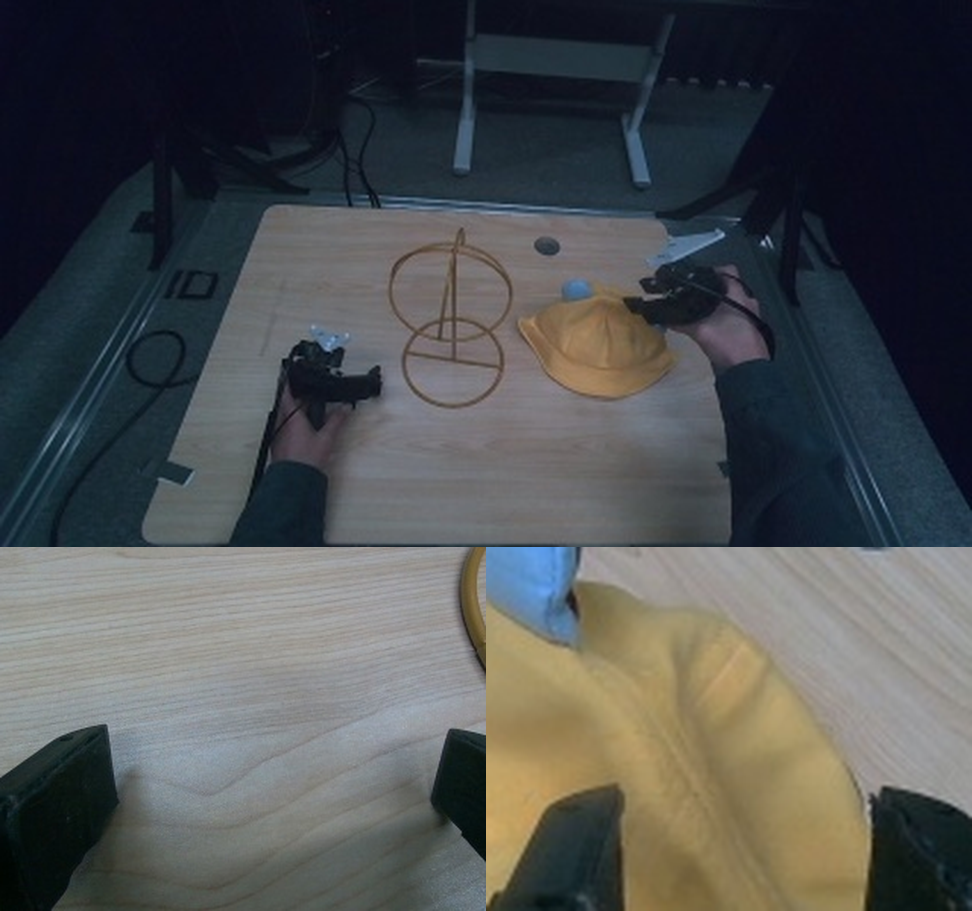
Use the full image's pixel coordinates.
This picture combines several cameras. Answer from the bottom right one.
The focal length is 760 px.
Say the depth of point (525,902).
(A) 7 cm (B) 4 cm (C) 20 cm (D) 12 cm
A

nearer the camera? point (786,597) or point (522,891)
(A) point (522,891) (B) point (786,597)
A

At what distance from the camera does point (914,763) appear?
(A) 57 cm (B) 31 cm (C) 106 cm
B

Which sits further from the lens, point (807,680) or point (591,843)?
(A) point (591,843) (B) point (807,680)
B

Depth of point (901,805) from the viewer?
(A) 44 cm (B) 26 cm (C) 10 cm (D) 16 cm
C

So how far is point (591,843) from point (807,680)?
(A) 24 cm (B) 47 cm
A

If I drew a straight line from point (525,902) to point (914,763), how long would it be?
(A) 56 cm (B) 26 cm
B

